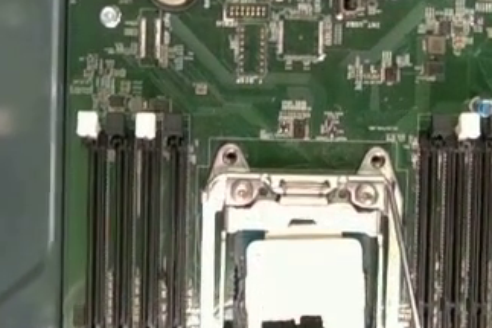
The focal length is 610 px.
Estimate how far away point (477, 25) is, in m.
0.230
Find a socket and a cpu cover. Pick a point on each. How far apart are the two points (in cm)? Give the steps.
Socket: pixel (399, 287), depth ~ 22.8 cm
Cpu cover: pixel (302, 185), depth ~ 22.3 cm
Difference in the image plane ~ 5.4 cm
Depth difference = 22.8 - 22.3 = 0.5 cm
Distance = sqrt(difference in the image plane**2 + depth difference**2) = sqrt(5.4**2 + 0.5**2) = 5.4 cm
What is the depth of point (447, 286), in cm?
22.8
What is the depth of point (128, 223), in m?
0.227
